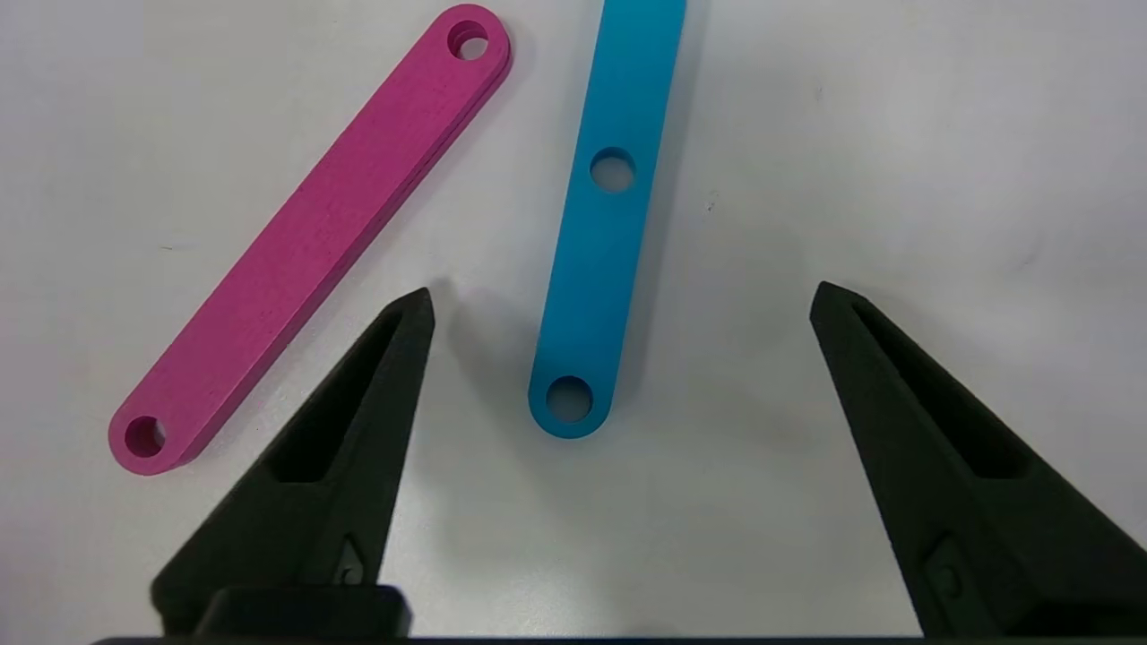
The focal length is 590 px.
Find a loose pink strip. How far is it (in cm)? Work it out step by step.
Position in the image: (314, 234)
Opposite edges: (276, 214), (347, 271)
Size in the image = √((347 − 276)² + (271 − 214)²) = 91 px
Actual size ≈ 2.0 cm
Distance from the camera = focal length × actual size / size in the image = 590 × 2.0 / 91 = 13.0 cm
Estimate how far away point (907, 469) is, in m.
0.09
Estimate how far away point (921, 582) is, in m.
0.08
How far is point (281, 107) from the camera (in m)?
0.14
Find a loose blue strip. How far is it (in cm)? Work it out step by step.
Position in the image: (600, 234)
Opposite edges: (563, 207), (645, 223)
Size in the image = √((645 − 563)² + (223 − 207)²) = 84 px
Actual size ≈ 1.8 cm
Distance from the camera = focal length × actual size / size in the image = 590 × 1.8 / 84 = 12.6 cm
